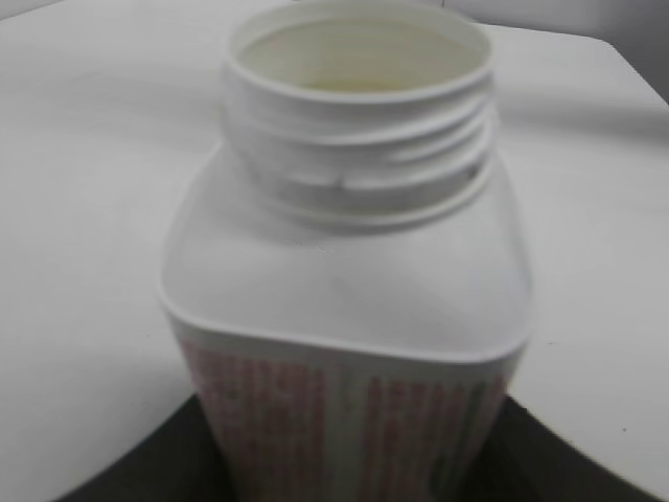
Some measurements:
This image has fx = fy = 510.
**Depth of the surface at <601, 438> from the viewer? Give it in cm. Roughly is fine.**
15

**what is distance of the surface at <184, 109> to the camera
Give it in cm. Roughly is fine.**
32

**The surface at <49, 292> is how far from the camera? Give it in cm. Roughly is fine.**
18

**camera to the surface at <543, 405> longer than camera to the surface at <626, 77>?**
No.

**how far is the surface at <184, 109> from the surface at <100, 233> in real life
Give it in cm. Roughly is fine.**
13

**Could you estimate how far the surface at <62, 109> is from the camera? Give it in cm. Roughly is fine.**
29

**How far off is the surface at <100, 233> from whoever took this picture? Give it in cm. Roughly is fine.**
21

